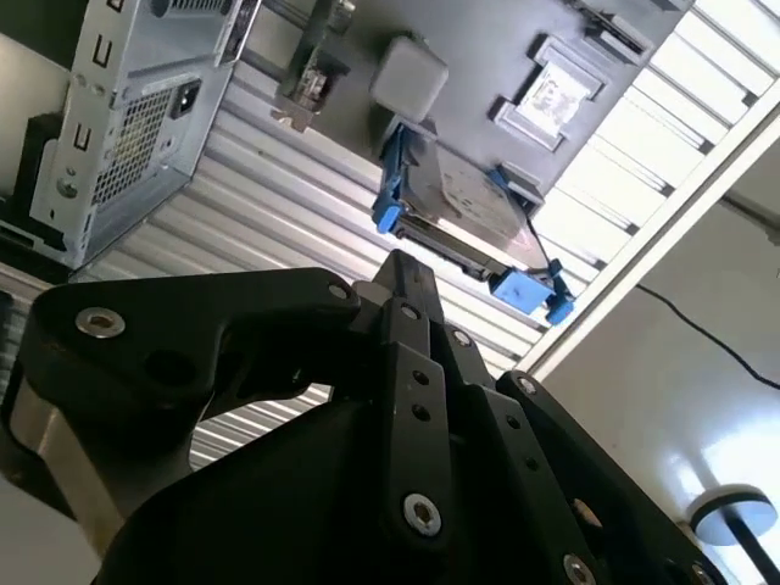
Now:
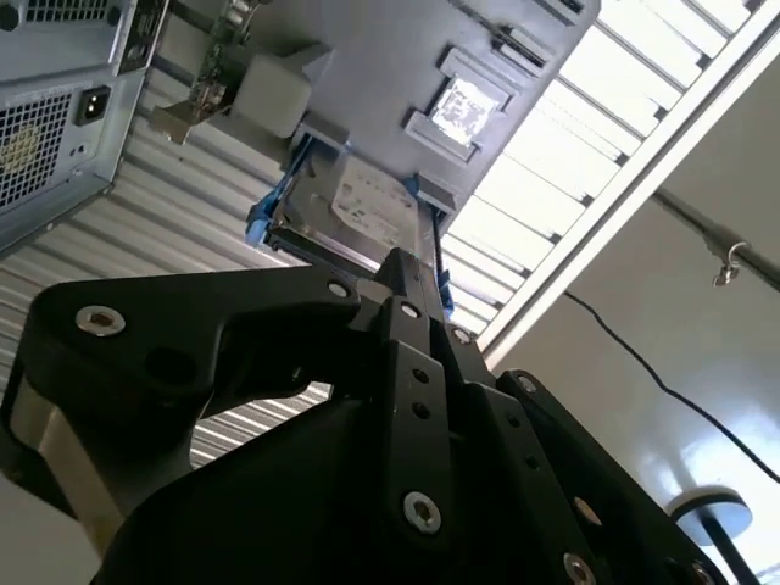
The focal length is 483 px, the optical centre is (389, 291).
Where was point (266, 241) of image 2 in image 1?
[391, 229]
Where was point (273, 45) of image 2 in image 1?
[364, 36]
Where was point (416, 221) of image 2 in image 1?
[512, 210]
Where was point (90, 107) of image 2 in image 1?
[184, 101]
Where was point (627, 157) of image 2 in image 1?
[711, 146]
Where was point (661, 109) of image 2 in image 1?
[750, 94]
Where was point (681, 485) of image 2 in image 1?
[704, 484]
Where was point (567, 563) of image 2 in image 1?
on the gripper
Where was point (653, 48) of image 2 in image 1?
[749, 32]
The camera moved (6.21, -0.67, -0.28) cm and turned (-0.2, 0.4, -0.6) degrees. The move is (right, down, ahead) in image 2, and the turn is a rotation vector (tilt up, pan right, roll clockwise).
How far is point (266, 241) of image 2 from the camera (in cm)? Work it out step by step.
In image 1: (391, 229)
Lens distortion: small
Without the rotation = (391, 229) rotated by (0.2, -0.4, 0.6) degrees = (388, 227)
Disparity in x = 388 − 266 = 122 px
Pixels from centre = 388 − 389 = -1 px
Depth = (focal length × move right − pixels from centre × move ahead) / disparity = (483 × 6.21 − (-1) × (-0.28)) / 122 = (2999.43 − 0.28) / 122 = 2999.15 / 122 = 24.6 cm
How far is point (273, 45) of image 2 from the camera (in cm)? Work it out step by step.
In image 1: (364, 36)
Lens distortion: small
Without the rotation = (364, 36) rotated by (0.2, -0.4, 0.6) degrees = (363, 33)
Disparity in x = 363 − 273 = 90 px
Pixels from centre = 363 − 389 = -26 px
Depth = (focal length × move right − pixels from centre × move ahead) / disparity = (483 × 6.21 − (-26) × (-0.28)) / 90 = (2999.43 − 7.28) / 90 = 2992.15 / 90 = 33.2 cm
